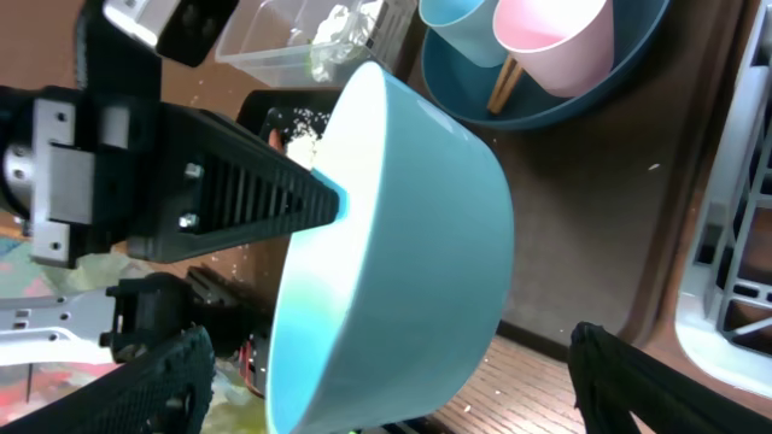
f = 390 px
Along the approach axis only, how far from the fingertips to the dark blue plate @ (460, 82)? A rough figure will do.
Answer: 33 centimeters
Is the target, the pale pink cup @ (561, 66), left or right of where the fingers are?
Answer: Right
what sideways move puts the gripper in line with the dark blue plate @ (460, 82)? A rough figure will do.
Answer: Right: 7 centimeters
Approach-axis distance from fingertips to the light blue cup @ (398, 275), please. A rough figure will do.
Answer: 1 centimeter
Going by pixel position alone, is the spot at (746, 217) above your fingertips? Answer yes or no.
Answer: Yes
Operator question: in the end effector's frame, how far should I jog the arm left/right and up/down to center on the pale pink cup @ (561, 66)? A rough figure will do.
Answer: Right: 12 centimeters; up: 5 centimeters
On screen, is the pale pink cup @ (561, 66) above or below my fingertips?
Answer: Above
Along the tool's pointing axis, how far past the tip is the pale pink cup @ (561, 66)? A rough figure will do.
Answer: 22 centimeters
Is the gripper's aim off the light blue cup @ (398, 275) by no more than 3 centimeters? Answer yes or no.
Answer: Yes
